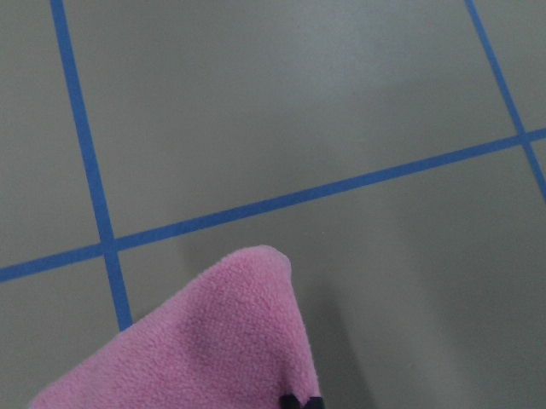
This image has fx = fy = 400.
closest to lens, point (85, 262) or point (489, 325): Point (85, 262).
straight-line distance point (257, 58) to point (194, 80): 0.062 metres.
point (274, 211) depth from viewpoint: 0.333 metres.
point (324, 157) depth: 0.352 metres.
lens-to-point (257, 58) distance: 0.361 metres.
estimated 3D distance, point (274, 211) to point (85, 262): 0.150 metres.
distance from camera to point (194, 80): 0.345 metres.
